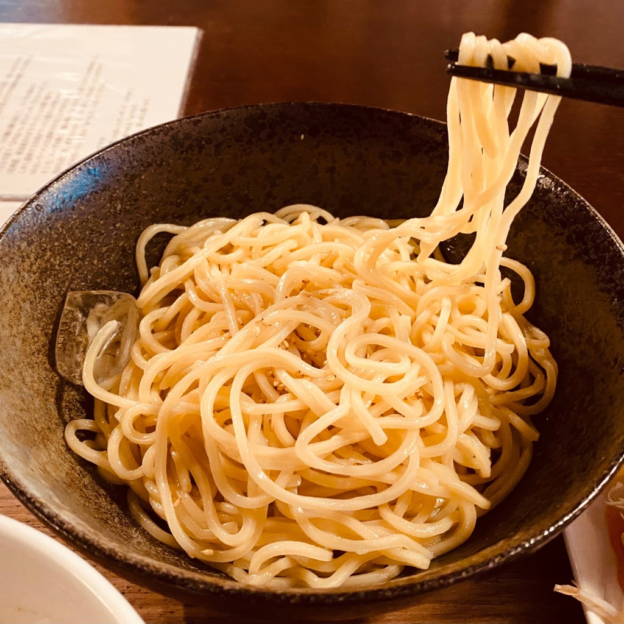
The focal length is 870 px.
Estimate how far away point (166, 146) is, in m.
0.30
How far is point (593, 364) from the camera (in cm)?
25.6
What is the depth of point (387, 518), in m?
0.24
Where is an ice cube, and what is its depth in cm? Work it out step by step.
Position in the image: (87, 328)
Edge pixels: (69, 380), (119, 292)
Size in the image = √((119 - 69)² + (380 - 292)²) = 101 px
True size ≈ 3.2 cm
Depth = focal length · true size / size in the image = 870 · 3.2 / 101 = 27.6 cm
